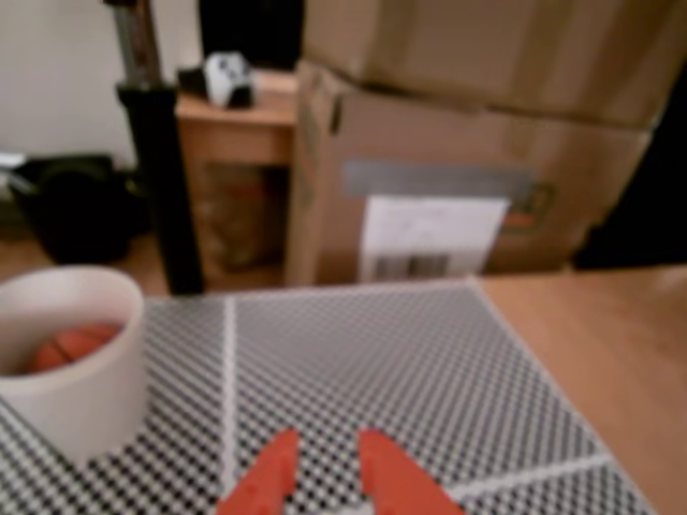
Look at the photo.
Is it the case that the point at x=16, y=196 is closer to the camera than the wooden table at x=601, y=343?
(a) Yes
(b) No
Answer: (b) No
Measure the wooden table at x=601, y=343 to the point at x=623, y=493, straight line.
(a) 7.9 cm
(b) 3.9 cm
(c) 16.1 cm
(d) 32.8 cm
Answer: (c) 16.1 cm
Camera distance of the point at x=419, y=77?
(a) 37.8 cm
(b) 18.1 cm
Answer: (a) 37.8 cm
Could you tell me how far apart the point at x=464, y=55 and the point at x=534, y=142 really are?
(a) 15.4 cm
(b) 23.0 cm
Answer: (a) 15.4 cm
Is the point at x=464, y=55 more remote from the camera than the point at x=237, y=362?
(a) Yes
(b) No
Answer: (a) Yes
